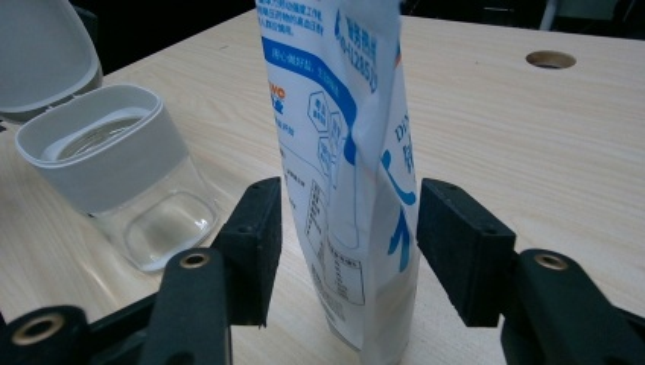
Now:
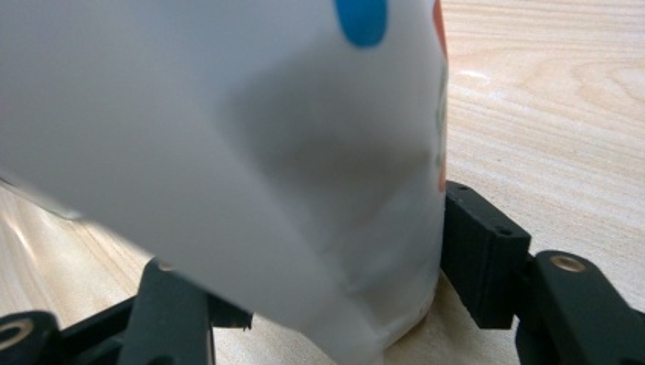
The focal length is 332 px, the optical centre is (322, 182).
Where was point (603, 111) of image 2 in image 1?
hidden
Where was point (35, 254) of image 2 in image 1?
[114, 295]
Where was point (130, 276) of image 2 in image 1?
hidden
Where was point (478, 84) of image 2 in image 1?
hidden
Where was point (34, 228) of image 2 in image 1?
[109, 274]
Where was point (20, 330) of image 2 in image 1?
on the gripper
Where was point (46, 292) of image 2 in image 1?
hidden
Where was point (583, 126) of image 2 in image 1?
hidden
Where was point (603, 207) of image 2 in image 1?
hidden
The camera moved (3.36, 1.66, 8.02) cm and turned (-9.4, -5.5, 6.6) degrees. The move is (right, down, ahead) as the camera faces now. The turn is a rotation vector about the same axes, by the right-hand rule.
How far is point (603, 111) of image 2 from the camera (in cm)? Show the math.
Same point in image 1: hidden, so can't triangulate
Estimated depth ≈ 12.5 cm
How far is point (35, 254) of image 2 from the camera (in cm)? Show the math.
Same point in image 1: (114, 295)
Lens distortion: small
Corrected for the turn = (114, 295) rotated by (9.4, 5.5, -6.6) degrees = (174, 252)
Parallax in x = 174 - 35 = 139 px
Pixels from centre = 174 - 322 = -148 px
Depth = (focal length · move right - pixels from centre · move ahead) / parallax = (332 · 3.36 - (-148) · 8.02) / 139 = (1115.52 - (-1186.96)) / 139 = 2302.48 / 139 = 16.6 cm
